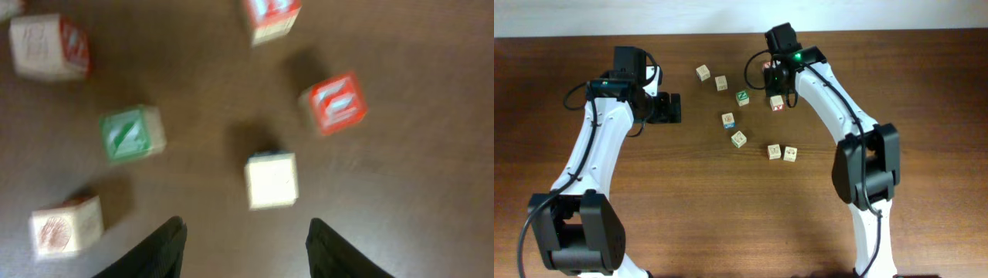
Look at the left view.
Q: Along the approach direction, how far must the gripper still advance to reach the green-letter cube @ [132, 133]?
A: 0.079 metres
Q: Say the move that gets the fingers lined up with the green-letter cube @ [132, 133].
A: left: 0.075 metres, up: 0.005 metres
Q: How far forward along the approach axis does the pale wood block @ [270, 179] sit relative to the gripper's fingertips?
A: 0.068 metres
Q: left or right for the pale wood block @ [270, 179]
A: right
